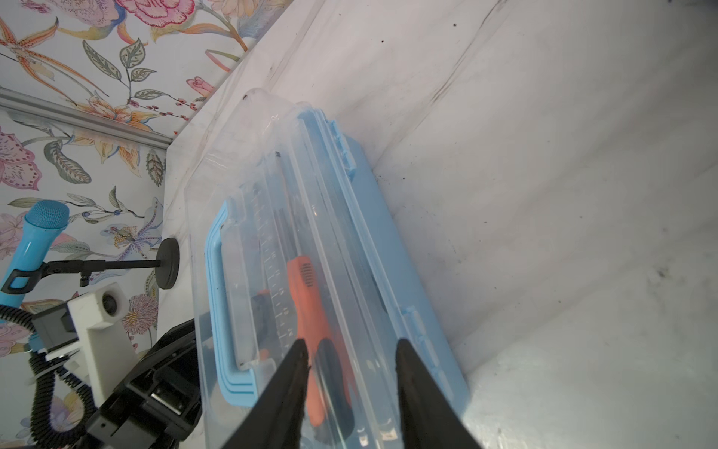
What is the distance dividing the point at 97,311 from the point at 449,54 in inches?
14.26

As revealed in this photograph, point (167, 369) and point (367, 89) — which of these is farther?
point (367, 89)

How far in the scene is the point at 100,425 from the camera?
182 millimetres

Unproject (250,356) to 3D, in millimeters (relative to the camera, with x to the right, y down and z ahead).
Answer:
(-65, 88, 164)

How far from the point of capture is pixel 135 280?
0.653 meters

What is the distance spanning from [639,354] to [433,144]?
17.6 centimetres

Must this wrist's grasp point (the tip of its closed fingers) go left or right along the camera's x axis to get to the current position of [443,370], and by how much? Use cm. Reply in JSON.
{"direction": "right", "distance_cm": 6.4}

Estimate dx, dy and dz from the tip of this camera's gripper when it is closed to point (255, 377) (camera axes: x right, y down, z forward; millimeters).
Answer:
(-53, 39, 51)

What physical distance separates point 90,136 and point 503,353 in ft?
3.097

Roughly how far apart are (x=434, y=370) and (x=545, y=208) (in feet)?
0.406

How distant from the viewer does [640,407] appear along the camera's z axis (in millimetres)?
135

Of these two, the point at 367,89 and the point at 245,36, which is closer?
the point at 367,89

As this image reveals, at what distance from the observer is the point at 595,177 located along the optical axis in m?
0.156

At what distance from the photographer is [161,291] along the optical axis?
2.036 ft

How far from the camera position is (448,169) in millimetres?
213

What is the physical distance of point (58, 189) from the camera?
0.581m

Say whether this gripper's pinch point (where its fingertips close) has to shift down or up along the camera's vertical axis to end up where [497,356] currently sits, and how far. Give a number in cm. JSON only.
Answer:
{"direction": "down", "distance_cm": 4.4}

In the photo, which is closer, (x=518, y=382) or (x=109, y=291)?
(x=518, y=382)

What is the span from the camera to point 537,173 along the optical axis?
0.174 meters

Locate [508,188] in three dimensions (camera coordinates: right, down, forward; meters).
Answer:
(0.117, -0.016, 0.184)

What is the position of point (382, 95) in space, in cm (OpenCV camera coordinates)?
(3.5, -11.5, 26.5)

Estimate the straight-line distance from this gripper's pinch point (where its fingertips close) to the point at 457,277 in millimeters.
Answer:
136

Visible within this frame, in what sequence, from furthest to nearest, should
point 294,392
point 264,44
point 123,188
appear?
point 123,188 > point 264,44 > point 294,392

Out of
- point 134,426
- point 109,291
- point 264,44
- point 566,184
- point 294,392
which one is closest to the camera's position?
point 294,392

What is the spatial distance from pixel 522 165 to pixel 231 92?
51.2 cm

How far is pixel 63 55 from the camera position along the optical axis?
481mm

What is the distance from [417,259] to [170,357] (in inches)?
8.65
